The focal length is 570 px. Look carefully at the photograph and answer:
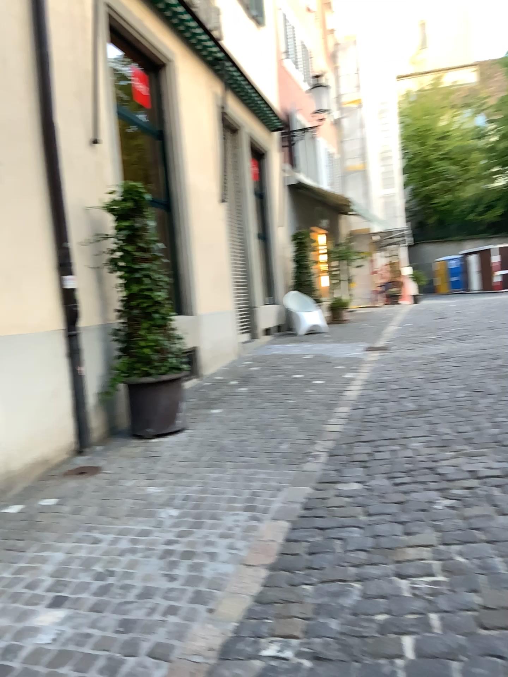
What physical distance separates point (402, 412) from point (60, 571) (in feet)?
9.98

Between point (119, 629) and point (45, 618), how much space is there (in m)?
0.36

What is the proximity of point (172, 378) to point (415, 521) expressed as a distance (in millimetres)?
2500

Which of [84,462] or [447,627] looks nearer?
[447,627]

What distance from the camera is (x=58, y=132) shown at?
4.26m

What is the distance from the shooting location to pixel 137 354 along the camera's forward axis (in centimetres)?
482

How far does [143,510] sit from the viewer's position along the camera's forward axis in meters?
3.33

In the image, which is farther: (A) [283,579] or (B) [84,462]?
(B) [84,462]

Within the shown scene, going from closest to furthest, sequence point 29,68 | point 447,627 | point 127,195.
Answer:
point 447,627
point 29,68
point 127,195

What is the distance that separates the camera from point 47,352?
4.07 m

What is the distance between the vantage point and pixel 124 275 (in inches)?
190

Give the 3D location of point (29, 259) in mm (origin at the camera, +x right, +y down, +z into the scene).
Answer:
(-1576, -507, 3980)

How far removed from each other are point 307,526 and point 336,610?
2.51 feet

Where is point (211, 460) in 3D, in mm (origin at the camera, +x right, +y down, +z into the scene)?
(-298, 935, 4090)

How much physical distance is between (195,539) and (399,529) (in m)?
1.03

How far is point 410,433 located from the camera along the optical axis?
4.22 meters

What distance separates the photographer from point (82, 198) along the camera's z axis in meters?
4.68

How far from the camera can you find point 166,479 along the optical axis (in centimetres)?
381

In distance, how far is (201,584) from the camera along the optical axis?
8.22ft

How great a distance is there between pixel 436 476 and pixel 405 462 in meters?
0.31

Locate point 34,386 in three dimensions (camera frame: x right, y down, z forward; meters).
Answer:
(-1.52, 0.38, 3.94)

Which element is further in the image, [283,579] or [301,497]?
[301,497]

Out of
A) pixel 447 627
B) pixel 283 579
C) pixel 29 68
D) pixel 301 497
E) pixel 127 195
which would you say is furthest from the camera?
pixel 127 195
